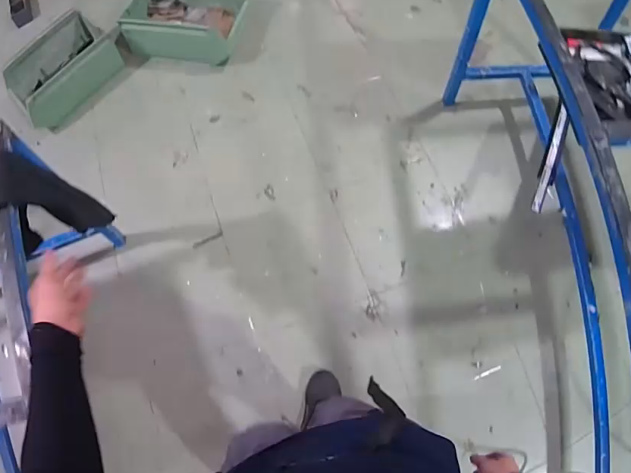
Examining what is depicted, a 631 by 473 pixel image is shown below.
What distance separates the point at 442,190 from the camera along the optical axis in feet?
5.400

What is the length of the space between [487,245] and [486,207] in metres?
0.139

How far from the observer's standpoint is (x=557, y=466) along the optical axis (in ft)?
4.384

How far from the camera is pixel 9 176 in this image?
2.730 ft

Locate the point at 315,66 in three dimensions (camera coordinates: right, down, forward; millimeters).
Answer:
(10, -684, 1801)

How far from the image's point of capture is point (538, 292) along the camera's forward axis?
1.525m

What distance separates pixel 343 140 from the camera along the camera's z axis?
5.640 ft

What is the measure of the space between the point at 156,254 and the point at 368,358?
80.8 centimetres

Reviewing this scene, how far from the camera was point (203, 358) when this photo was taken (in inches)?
58.07

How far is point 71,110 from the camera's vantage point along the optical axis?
1762 mm

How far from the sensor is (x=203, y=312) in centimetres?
153.0

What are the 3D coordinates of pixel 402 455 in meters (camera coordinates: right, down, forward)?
(0.109, 0.263, 0.509)

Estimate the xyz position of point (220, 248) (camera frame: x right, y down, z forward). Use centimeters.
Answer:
(-32.7, 4.3, 160.0)

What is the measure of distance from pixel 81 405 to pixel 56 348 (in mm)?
76

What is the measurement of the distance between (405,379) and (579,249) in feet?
2.318

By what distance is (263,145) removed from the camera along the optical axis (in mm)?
1741
